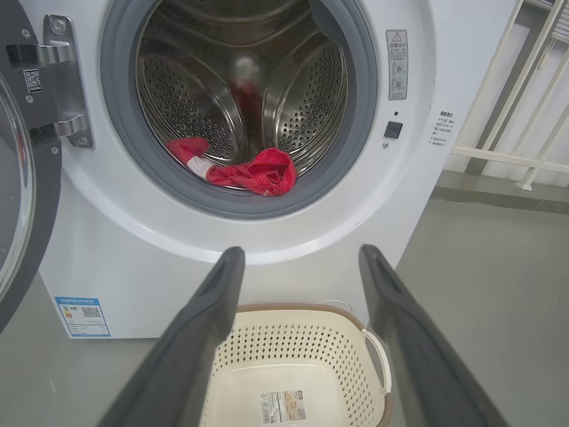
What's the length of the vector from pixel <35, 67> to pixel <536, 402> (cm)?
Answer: 105.4
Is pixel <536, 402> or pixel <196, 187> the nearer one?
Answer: pixel <196, 187>
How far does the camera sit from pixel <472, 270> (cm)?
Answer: 101.5
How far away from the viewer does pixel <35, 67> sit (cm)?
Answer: 27.5
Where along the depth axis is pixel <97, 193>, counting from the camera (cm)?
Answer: 41.1
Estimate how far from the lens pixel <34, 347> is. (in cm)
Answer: 49.1
